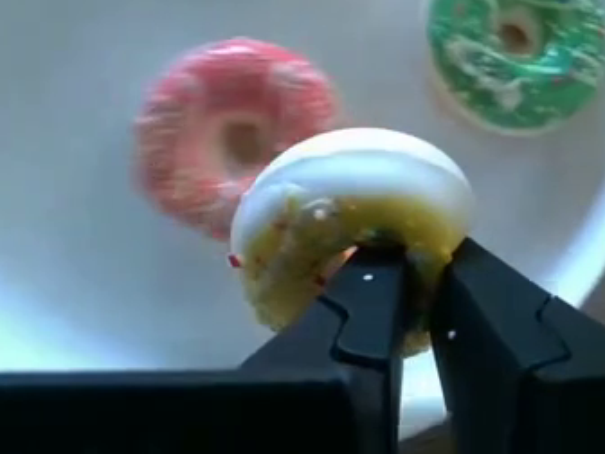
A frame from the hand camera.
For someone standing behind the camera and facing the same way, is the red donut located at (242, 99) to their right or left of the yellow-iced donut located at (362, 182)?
left
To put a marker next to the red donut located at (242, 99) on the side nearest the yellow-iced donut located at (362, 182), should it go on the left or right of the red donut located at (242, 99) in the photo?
right
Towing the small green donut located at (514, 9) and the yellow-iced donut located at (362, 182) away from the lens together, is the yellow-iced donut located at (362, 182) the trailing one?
yes
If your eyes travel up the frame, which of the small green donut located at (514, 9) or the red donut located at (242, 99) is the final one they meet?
the small green donut
